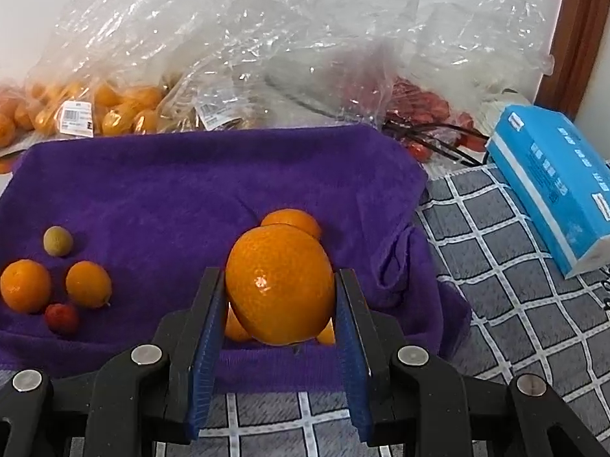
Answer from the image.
the depth move for the blue tissue pack located at x=583, y=212 to reach the orange located at x=277, y=268, relative to the camera, is closer
Horizontally in the image, the purple towel located at x=159, y=209 is, relative to the blue tissue pack located at x=583, y=212, to the left.
Compared with the orange located at x=277, y=268, the purple towel located at x=159, y=209 sits to the left in the photo.
